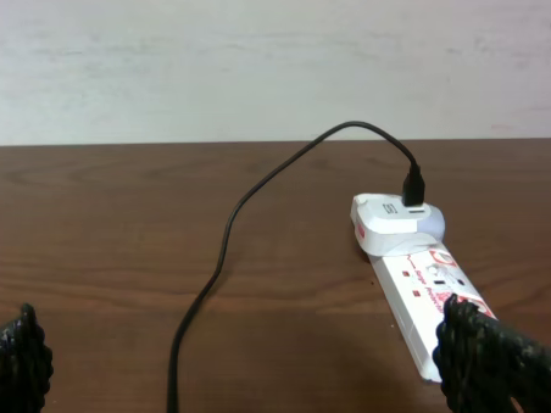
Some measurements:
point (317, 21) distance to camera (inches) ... 21
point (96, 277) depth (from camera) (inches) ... 13
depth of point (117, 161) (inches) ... 21
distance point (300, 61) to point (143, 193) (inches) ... 11
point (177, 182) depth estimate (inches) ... 20
